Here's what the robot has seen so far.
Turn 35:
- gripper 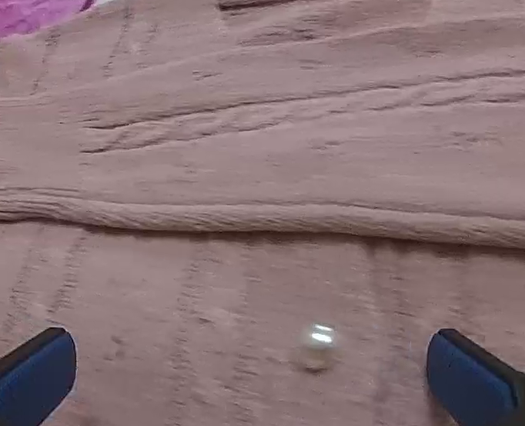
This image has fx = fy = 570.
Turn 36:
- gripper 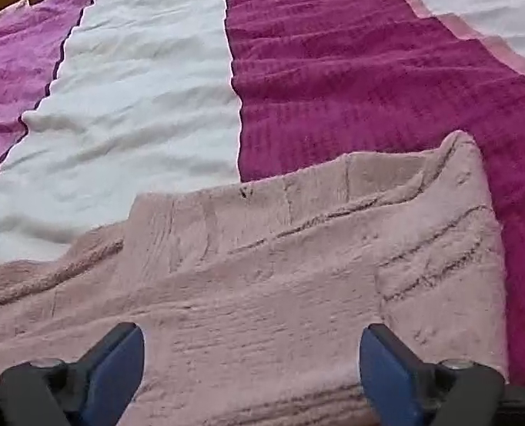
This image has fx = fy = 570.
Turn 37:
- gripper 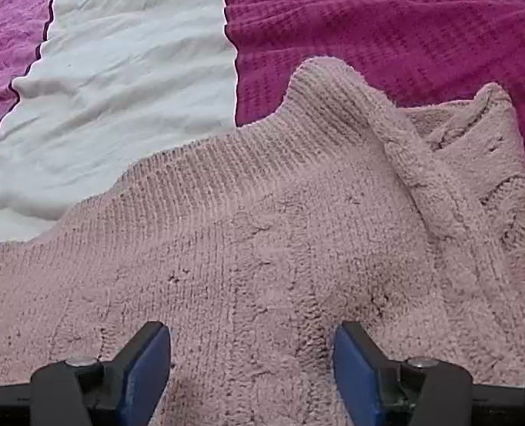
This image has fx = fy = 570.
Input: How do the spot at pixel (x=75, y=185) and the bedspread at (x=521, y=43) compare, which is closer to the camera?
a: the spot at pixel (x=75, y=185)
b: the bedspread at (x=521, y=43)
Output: b
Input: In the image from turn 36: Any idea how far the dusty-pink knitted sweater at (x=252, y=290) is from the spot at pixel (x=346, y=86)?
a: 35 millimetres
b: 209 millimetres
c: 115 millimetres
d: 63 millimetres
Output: b
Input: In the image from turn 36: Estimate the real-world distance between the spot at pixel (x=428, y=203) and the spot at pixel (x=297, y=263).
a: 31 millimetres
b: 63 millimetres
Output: b
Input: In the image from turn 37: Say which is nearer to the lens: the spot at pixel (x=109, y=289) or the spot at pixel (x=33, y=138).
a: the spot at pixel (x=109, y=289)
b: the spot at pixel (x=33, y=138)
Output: a
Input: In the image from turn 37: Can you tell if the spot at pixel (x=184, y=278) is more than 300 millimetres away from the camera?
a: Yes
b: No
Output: b
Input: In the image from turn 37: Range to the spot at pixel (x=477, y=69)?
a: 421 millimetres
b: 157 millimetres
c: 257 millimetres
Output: c
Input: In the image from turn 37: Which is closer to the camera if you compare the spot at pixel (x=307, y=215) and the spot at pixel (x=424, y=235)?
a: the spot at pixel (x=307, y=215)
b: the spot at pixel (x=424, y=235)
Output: b
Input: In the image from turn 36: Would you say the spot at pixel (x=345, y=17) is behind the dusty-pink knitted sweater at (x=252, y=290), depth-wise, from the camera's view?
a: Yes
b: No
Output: a
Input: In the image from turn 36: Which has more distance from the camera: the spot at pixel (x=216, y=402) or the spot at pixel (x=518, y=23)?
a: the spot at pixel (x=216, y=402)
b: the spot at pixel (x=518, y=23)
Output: b
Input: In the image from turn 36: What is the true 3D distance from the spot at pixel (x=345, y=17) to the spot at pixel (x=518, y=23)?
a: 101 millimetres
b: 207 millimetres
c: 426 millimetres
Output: b
